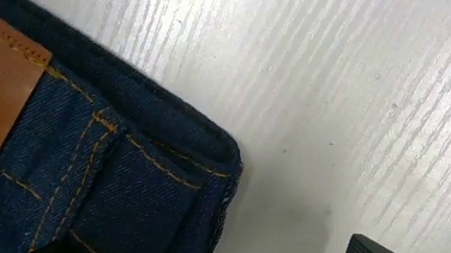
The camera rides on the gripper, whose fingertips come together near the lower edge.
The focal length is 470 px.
Q: How far forward until the jaws are level with the jeans at x=109, y=166? Reply in plain English.
A: Along the gripper's pointing direction, the jeans at x=109, y=166 lie ahead of the fingertips by 1.6 cm.
Q: Sideways move to line up with the jeans at x=109, y=166, please. Reply in plain English.
A: The horizontal offset in the image from the tool tip to the jeans at x=109, y=166 is 2.9 cm to the left.
